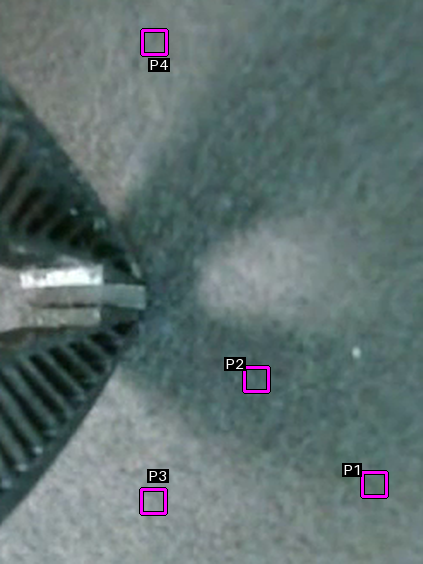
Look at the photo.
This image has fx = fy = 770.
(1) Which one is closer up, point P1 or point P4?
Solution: point P1
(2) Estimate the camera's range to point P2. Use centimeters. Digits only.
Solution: 13.4
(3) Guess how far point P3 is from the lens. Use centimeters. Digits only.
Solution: 14.0
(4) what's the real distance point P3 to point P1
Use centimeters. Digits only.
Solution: 4.2
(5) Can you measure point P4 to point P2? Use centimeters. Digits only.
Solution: 6.4
